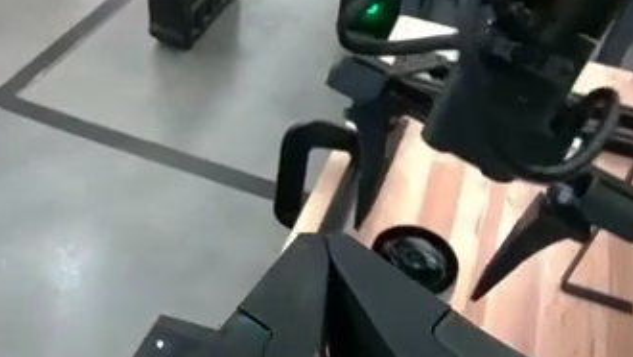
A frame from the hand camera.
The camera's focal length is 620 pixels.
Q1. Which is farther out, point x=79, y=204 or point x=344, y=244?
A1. point x=79, y=204

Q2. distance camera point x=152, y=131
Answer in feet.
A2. 6

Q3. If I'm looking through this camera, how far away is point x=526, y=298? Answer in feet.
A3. 2

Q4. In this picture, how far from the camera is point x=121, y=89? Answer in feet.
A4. 7

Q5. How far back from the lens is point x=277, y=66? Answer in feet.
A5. 7

